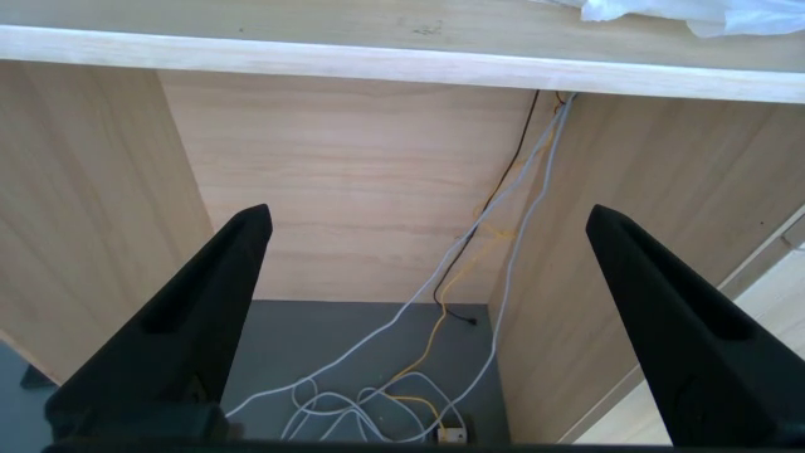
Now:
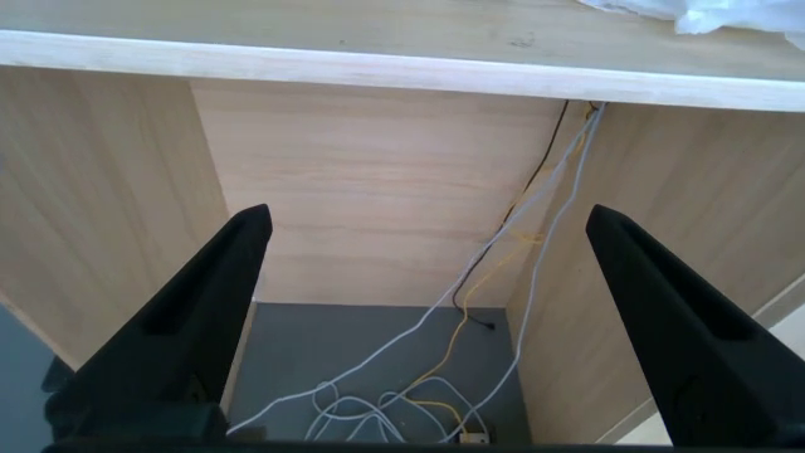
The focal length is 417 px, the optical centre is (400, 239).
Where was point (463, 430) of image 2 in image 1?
[440, 425]
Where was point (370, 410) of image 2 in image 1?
[349, 406]
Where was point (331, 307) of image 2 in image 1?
[312, 303]
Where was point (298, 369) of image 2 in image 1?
[278, 364]
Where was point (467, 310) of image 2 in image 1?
[445, 305]
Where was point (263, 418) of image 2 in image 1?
[239, 414]
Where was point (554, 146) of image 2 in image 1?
[525, 141]
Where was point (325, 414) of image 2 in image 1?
[303, 410]
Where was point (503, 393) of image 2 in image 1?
[482, 388]
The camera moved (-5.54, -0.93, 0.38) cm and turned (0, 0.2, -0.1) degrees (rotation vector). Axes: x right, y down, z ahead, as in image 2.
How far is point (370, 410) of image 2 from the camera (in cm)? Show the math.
In image 1: (349, 406)
Lens distortion: small
Corrected for the turn = (349, 406) rotated by (0, -0.2, 0.1) degrees = (347, 406)
Parallax in x = 347 − 370 = -23 px
Pixels from centre = 347 − 400 = -53 px
Depth = (focal length × move right − pixels from centre × move ahead) / parallax = (417 × (-5.54) − (-53) × 0.38) / (-23) = (-2310.18 − (-20.14)) / (-23) = -2290.04 / (-23) = 99.6 cm
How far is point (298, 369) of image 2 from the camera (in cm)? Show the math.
In image 1: (278, 364)
Lens distortion: small
Corrected for the turn = (278, 364) rotated by (0, -0.2, 0.1) degrees = (276, 364)
Parallax in x = 276 − 298 = -22 px
Pixels from centre = 276 − 400 = -124 px
Depth = (focal length × move right − pixels from centre × move ahead) / parallax = (417 × (-5.54) − (-124) × 0.38) / (-22) = (-2310.18 − (-47.12)) / (-22) = -2263.06 / (-22) = 102.9 cm
